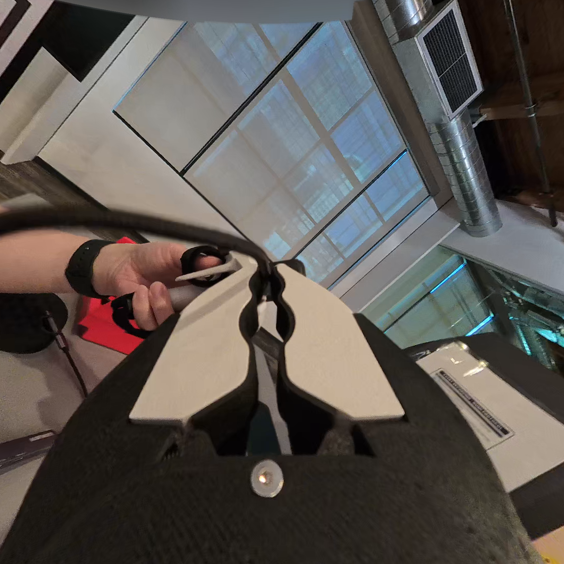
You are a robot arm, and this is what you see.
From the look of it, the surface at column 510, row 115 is 2.45 m from the camera.
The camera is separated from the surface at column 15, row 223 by 0.06 m.
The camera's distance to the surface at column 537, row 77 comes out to 2.37 m.
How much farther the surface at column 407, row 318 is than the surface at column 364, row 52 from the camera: 1.89 m.
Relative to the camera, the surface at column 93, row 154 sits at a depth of 2.37 m.
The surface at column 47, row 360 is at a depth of 0.35 m.
